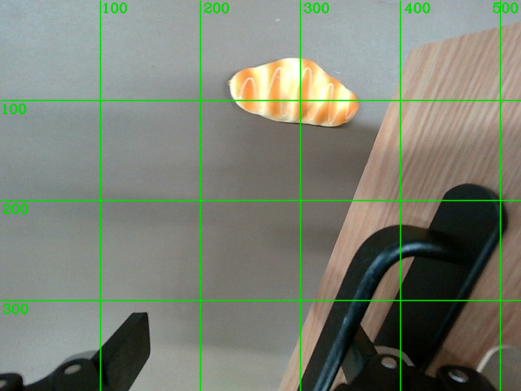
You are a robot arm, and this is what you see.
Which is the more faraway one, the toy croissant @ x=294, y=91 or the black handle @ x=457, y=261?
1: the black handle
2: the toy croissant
2
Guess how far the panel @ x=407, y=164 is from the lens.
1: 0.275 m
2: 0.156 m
2
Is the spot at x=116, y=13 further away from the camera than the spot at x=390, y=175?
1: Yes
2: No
1
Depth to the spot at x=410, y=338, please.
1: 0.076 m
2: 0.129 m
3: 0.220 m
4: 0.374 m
2
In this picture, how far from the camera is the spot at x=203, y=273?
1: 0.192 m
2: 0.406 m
2
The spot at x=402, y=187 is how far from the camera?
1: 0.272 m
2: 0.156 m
2
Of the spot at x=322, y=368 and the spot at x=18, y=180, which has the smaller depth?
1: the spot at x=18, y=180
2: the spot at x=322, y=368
2
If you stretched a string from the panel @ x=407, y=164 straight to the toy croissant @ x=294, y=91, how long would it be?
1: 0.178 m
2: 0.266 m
1
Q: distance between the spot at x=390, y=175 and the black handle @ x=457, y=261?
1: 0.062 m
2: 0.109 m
1
